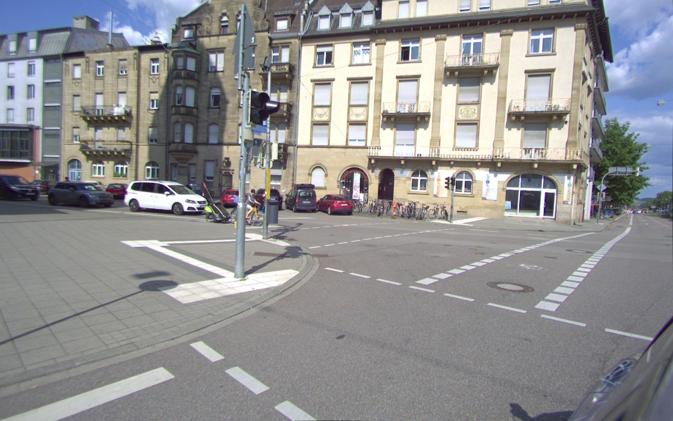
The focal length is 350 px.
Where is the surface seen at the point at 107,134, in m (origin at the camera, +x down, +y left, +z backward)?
(-7.78, 25.26, -39.08)

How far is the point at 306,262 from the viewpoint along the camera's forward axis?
26.3ft

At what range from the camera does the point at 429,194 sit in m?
29.5

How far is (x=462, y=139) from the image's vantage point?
2888 cm

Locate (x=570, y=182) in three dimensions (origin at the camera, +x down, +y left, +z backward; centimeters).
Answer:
(-174, -1810, -2646)

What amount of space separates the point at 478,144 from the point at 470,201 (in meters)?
4.52

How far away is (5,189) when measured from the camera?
2267cm

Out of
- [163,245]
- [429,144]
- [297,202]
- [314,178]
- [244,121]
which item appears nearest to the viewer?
[244,121]

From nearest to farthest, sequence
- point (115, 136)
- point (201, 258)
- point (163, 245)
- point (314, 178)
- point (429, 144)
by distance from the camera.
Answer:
point (201, 258) → point (163, 245) → point (429, 144) → point (314, 178) → point (115, 136)

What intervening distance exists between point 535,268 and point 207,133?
111 feet

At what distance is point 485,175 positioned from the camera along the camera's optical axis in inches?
1140

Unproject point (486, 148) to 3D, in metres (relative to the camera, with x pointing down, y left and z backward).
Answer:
(-4.46, -12.35, -27.85)

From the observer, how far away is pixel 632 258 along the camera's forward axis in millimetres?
9946

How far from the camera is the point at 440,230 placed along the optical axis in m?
16.4

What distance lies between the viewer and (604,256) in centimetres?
1005

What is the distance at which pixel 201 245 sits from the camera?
30.2ft

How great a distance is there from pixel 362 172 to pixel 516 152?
12.5 meters

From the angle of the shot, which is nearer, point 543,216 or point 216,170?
point 543,216

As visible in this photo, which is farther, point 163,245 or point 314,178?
point 314,178

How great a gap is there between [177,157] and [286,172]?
40.0 ft

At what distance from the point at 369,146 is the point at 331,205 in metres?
7.50

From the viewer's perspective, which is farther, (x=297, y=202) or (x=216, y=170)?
(x=216, y=170)

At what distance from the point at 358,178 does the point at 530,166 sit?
13840 mm
